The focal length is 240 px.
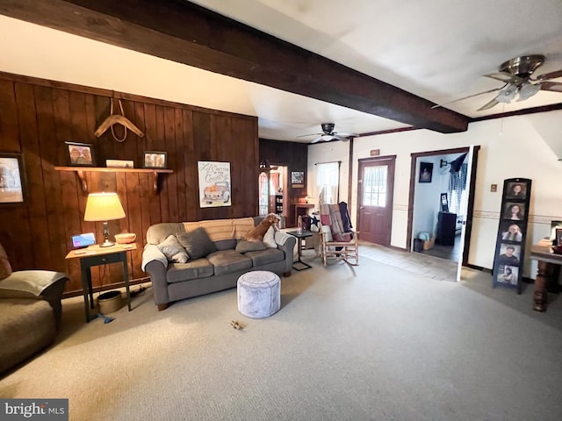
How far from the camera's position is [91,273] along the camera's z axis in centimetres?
318

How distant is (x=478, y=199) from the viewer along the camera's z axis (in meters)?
4.10

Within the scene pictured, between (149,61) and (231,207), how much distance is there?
2.37 meters

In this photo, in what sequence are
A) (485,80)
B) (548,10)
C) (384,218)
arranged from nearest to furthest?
(548,10)
(485,80)
(384,218)

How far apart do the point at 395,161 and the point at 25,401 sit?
19.8ft

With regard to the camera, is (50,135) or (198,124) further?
(198,124)

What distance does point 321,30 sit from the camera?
5.79 ft

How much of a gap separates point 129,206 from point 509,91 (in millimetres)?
4507

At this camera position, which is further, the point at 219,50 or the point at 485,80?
the point at 485,80

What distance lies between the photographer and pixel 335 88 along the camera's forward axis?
2.25 m

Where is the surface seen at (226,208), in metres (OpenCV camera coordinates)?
(-0.93, -0.04, 4.16)

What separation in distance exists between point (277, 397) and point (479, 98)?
13.2ft

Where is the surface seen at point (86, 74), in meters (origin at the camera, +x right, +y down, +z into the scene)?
(-2.10, -1.46, 2.61)

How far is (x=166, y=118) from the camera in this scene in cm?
350

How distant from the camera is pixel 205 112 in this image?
3781 millimetres

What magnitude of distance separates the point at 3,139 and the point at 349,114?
4.44m

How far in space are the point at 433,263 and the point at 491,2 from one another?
3997mm

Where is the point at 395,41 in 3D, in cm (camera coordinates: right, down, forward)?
(89, -132, 189)

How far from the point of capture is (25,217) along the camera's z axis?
109 inches

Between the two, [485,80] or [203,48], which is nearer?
[203,48]

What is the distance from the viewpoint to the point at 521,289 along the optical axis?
3271 mm

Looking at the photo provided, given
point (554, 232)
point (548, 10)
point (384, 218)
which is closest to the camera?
point (548, 10)

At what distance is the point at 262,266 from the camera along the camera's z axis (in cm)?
343
